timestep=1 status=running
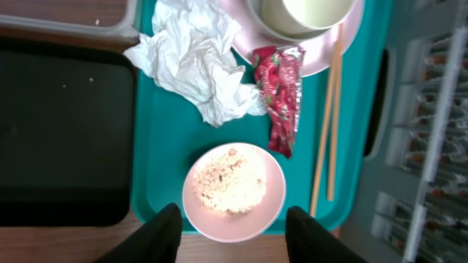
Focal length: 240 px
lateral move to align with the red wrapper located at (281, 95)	right 54 mm
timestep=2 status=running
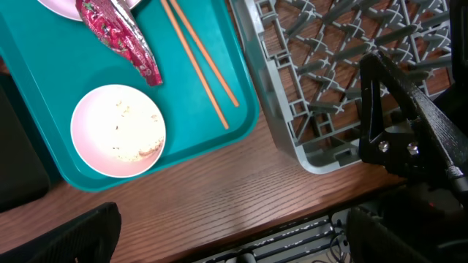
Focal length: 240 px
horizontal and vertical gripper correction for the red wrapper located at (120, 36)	left 140 mm; up 50 mm
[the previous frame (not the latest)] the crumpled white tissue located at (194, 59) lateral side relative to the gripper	left
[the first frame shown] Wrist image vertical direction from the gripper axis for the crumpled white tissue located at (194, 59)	up
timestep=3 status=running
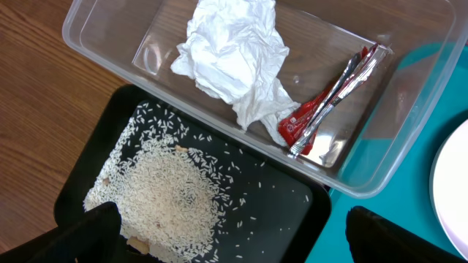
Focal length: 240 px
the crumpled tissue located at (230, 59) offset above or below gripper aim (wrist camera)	up 28 mm
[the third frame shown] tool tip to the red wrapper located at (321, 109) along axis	159 mm
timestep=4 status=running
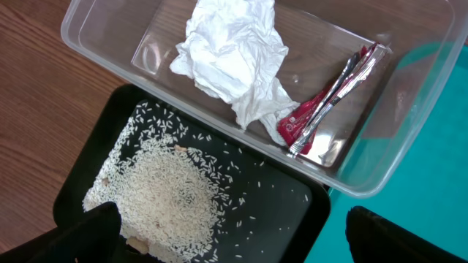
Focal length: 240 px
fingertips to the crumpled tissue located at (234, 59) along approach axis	203 mm
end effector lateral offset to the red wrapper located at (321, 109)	right 89 mm
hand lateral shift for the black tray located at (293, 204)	right 69 mm
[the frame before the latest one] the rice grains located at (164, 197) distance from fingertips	224 mm
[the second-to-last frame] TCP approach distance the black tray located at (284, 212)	138 mm
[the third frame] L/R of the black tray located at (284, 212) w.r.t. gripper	right
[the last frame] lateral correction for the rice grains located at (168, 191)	left
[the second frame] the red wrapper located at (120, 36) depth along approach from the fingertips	240 mm
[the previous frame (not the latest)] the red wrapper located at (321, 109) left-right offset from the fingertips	right 89 mm
